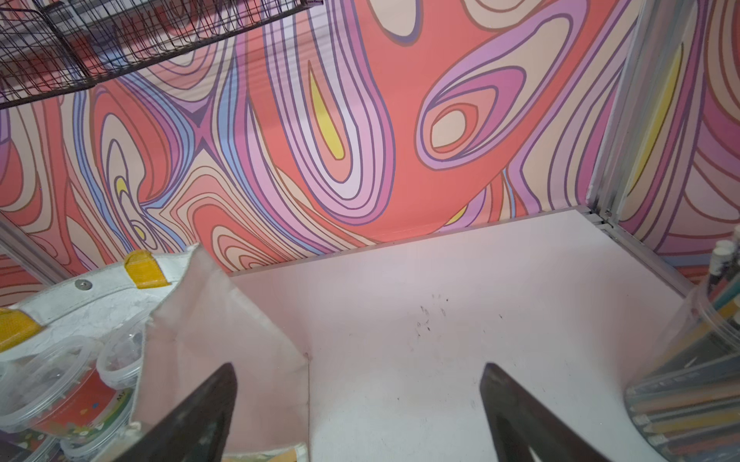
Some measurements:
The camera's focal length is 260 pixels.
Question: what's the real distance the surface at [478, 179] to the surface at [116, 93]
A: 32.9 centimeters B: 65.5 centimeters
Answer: B

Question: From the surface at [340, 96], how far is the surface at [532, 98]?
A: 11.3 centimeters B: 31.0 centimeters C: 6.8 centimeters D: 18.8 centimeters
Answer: B

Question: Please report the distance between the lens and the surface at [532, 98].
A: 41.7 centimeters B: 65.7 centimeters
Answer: A

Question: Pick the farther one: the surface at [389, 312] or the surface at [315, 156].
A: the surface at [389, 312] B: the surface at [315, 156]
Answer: B

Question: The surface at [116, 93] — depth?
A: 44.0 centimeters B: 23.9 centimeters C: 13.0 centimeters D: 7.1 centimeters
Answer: A

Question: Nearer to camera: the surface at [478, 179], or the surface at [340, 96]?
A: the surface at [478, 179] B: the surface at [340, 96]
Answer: B

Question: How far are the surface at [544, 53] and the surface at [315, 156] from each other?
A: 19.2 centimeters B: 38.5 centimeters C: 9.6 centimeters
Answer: B

